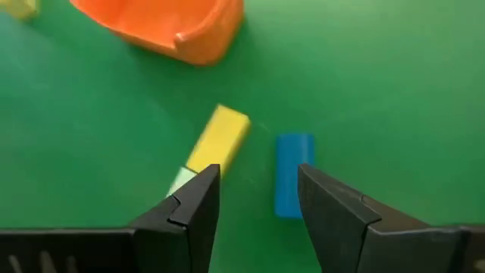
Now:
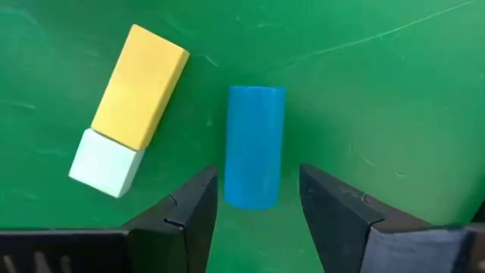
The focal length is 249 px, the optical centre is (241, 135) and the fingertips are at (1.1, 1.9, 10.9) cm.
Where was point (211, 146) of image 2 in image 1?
[265, 186]
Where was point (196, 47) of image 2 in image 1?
[256, 119]
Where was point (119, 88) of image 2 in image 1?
[204, 143]
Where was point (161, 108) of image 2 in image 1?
[232, 155]
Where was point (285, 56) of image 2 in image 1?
[316, 121]
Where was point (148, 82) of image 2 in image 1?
[224, 137]
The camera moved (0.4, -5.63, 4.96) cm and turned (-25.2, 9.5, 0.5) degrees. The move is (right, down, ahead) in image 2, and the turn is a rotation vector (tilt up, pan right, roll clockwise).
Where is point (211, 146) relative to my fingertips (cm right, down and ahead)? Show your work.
In image 1: (265, 186)
Lens distortion: small
Without the rotation = (265, 186) rotated by (25.2, -9.5, -0.5) degrees = (223, 74)
Disparity in y = 74 − 146 = -72 px
Pixels from centre = 74 − 135 = -61 px
Depth = (focal length × move down − pixels from centre × move ahead) ÷ disparity = (249 × (-5.63) − (-61) × 4.96) ÷ (-72) = (-1401.87 − (-302.56)) ÷ (-72) = -1099.31 ÷ (-72) = 15.3 cm
Right of the camera = (x − centre x) × depth ÷ focal length = (211 − 241) × 15.3 ÷ 249 = -1.8 cm
Down from the camera = (y − centre y) × depth ÷ focal length = (146 − 135) × 15.3 ÷ 249 = 0.7 cm
From the fingertips = (right, down, depth) − fingertips = (-1.8, 0.7, 15.3) − (1.1, 1.9, 10.9) = (-2.9, -1.2, 4.4) cm
Between the fingers? no
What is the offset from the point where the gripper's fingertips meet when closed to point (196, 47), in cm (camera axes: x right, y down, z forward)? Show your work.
In image 1: (256, 119)
Lens distortion: small
Without the rotation = (256, 119) rotated by (25.2, -9.5, -0.5) degrees = (212, -3)
Disparity in y = -3 − 47 = -50 px
Pixels from centre = -3 − 135 = -138 px
Depth = (focal length × move down − pixels from centre × move ahead) ÷ disparity = (249 × (-5.63) − (-138) × 4.96) ÷ (-50) = (-1401.87 − (-684.48)) ÷ (-50) = -717.39 ÷ (-50) = 14.3 cm
Right of the camera = (x − centre x) × depth ÷ focal length = (196 − 241) × 14.3 ÷ 249 = -2.6 cm
Down from the camera = (y − centre y) × depth ÷ focal length = (47 − 135) × 14.3 ÷ 249 = -5.1 cm
From the fingertips = (right, down, depth) − fingertips = (-2.6, -5.1, 14.3) − (1.1, 1.9, 10.9) = (-3.7, -7.0, 3.4) cm
Between the fingers? no
